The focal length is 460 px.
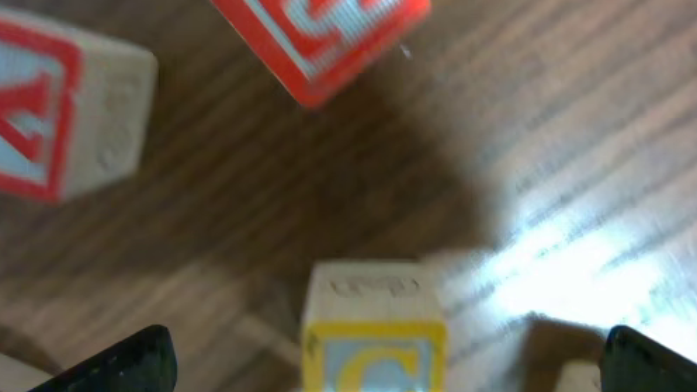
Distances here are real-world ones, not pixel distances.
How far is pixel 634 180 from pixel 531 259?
0.112 feet

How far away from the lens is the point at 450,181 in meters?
0.116

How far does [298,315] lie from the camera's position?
4.96 inches

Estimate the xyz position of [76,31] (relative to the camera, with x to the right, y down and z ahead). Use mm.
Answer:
(-62, -38, 109)

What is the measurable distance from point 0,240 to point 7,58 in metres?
0.061

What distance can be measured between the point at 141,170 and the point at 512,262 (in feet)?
0.325

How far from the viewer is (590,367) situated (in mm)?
127

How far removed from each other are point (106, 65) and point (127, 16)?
0.026m

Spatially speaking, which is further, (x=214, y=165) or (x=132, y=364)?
(x=214, y=165)

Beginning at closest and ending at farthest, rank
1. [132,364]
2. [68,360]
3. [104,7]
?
[132,364], [104,7], [68,360]

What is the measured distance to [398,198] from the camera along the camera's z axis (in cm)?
11.8

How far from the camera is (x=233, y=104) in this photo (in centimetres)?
11.3

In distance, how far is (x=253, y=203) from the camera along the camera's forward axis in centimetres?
11.9

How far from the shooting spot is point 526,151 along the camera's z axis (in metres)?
0.114

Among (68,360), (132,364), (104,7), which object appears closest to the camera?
(132,364)

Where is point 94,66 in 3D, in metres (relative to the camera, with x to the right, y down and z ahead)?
(-0.046, -0.023, 0.086)

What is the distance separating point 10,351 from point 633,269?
0.172 metres

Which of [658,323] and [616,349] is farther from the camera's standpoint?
[658,323]

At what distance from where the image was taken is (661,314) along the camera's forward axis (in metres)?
0.125

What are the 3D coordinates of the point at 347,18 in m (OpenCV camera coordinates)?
(0.000, -0.031, 0.079)

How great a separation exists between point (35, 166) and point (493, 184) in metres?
0.099

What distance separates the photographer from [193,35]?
0.109m

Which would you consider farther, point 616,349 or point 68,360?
point 68,360
